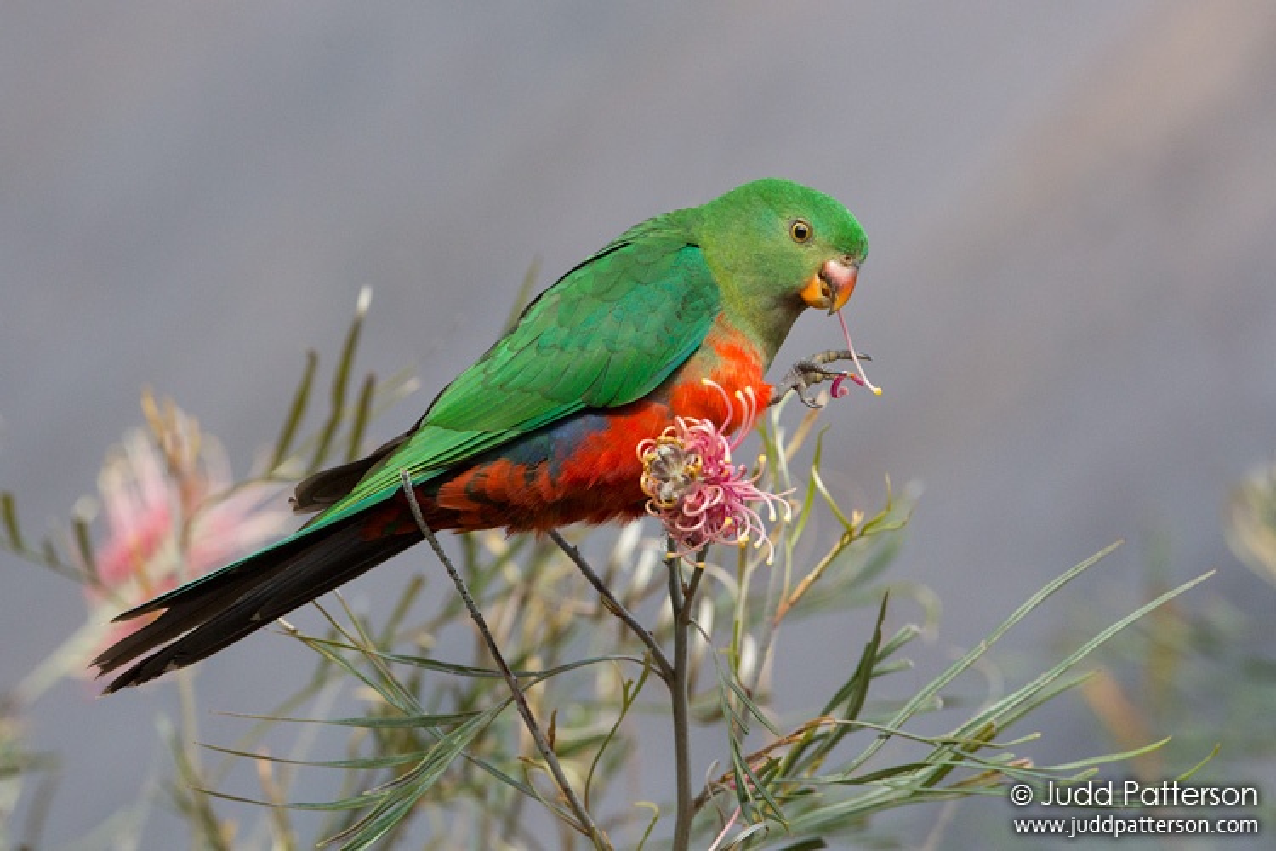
Q: What is the distance between the parrot seen at column 548, row 409 and the pink grevillea flower seen at column 172, row 513, measured point to point?
A: 26.1 cm.
Q: Am I right that the pink grevillea flower seen at column 172, row 513 is closer to the camera than the parrot seen at column 548, row 409, or not?
A: No.
Q: How far is point column 295, row 577 away from point column 696, row 290?
A: 22.9 cm.
Q: Depth reading at point column 490, row 419?
A: 81.6 cm.
Q: At what distance from the camera does point column 295, row 577 appear?
A: 76.1 cm.
Q: is the camera less than 51 cm away from point column 696, row 290
A: No.
Q: distance from camera to point column 604, row 465?
A: 79.7 cm.
